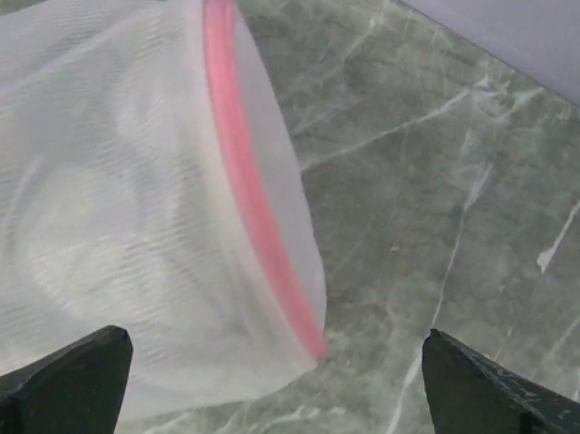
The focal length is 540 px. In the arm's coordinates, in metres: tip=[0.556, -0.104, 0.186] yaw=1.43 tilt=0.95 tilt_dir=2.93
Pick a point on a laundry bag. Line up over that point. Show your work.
Laundry bag: pixel (66, 192)
Spot straight below the gripper: (266, 331)
Error right in the picture ≈ -0.072 m
Error up in the picture ≈ 0.048 m
Picture right, in the arm's axes = (cos(yaw), sin(yaw)) = (cos(1.43), sin(1.43)) = (0.140, 0.990)
Picture up, in the arm's axes = (-sin(yaw), cos(yaw)) = (-0.990, 0.140)
Move = error right * picture right + error up * picture up = -0.072 * (0.140, 0.990) + 0.048 * (-0.990, 0.140) = (-0.058, -0.065) m
New position = tip + move = (0.556, -0.104) + (-0.058, -0.065) = (0.498, -0.169) m
Length of the move = sqrt((-0.058)^2 + (-0.065)^2) = 0.087 m
Already lined up (within 0.02 m)? 0.087 >= 0.02, so no
